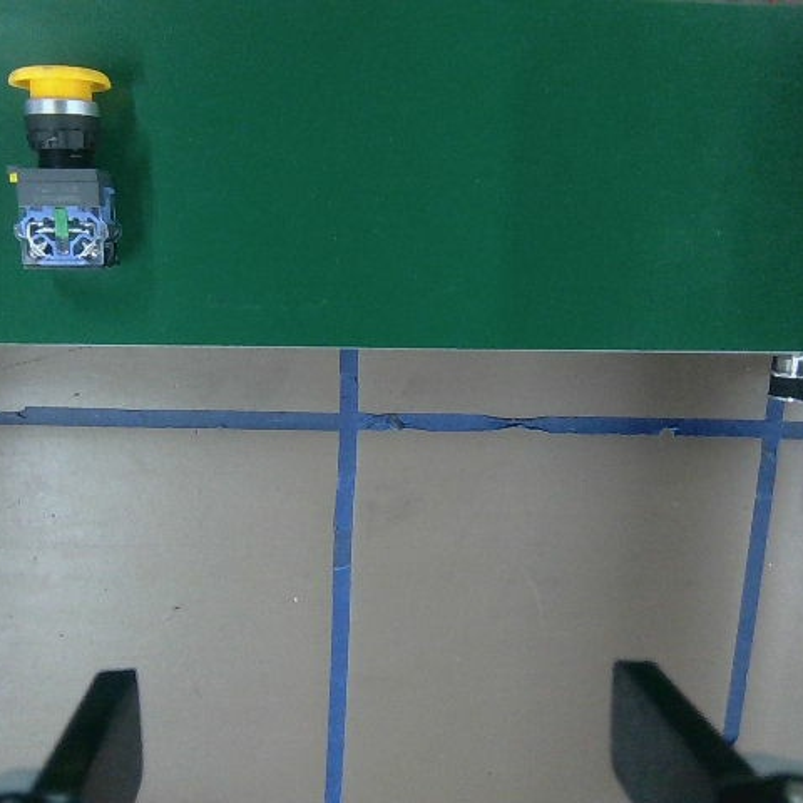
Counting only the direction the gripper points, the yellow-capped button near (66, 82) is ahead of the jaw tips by 0.164 m.
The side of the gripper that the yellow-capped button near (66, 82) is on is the left.
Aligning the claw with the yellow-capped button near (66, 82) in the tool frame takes 0.111 m left and 0.169 m up.
